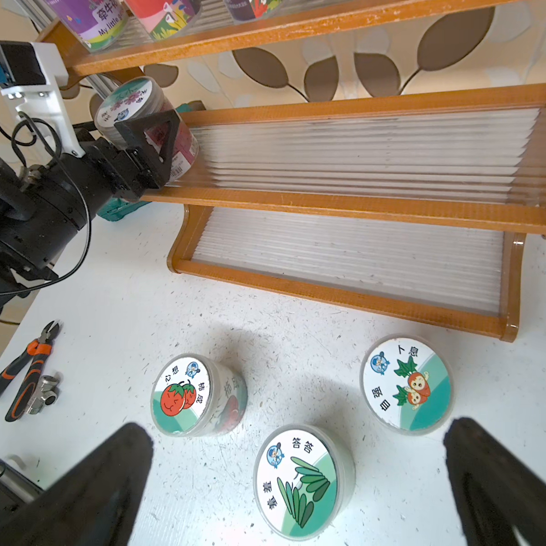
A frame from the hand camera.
- Say how the jaws should travel, in their own frame, to arrive at the leaf jar at (296, 482).
- 0.3cm right, 19.4cm down and 10.1cm forward
- For alignment with the seed container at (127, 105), what lateral step should the arm take?
- 19.0cm left
- L/R offset to the tomato jar at (181, 397) from the tips?
- 12.6cm left
- Estimate how far the radish jar at (406, 383) sits to the left or right of the gripper tips.
- 10.2cm right
- Tell me the along-axis distance from the gripper's tips to the tomato jar at (181, 397).
- About 18.3cm
- wrist camera: gripper needs up or down to point at the seed container?
- Up
- I'd like the distance from the camera to the seed container.
- About 34.5cm
